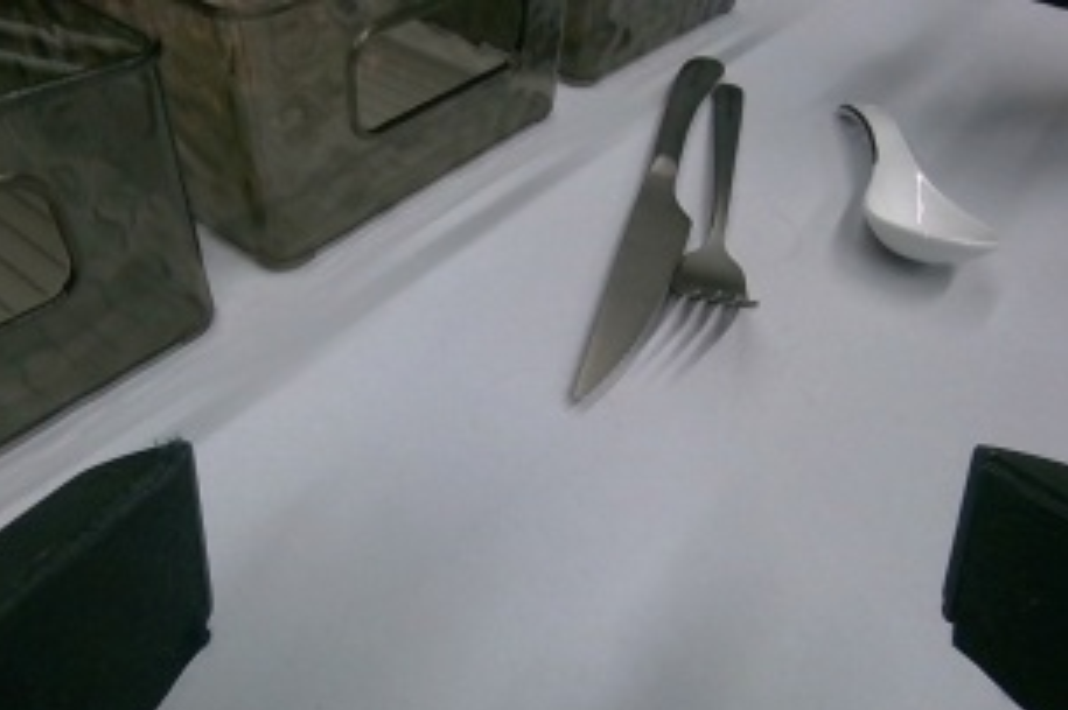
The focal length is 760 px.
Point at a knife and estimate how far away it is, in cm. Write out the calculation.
Pixel: (653, 239)
Opposite edges: (629, 225), (683, 243)
Span in the image = sqrt((683 - 629)^2 + (243 - 225)^2) = 57 px
Actual span ≈ 1.9 cm
Depth = focal length * actual span / span in the image = 760 * 1.9 / 57 = 25.3 cm
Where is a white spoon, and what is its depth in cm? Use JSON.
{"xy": [922, 225], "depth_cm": 26.9}
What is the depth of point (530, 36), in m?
0.27
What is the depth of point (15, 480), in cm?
17.9
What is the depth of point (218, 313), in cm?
22.2
